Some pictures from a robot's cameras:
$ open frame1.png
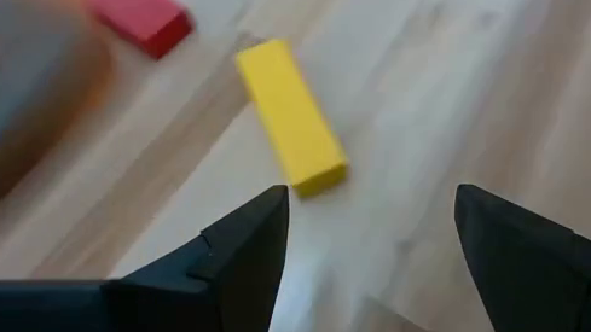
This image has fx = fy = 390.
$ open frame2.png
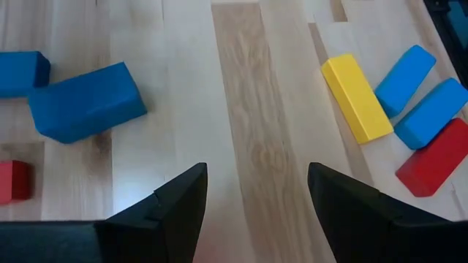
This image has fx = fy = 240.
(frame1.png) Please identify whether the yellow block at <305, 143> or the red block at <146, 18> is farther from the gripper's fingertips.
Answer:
The red block.
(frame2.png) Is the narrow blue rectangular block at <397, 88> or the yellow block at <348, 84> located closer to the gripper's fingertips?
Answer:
The yellow block.
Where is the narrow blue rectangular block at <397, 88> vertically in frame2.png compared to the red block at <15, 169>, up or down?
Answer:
Up.
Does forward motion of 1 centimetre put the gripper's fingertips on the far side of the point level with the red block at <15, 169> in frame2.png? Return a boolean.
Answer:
False
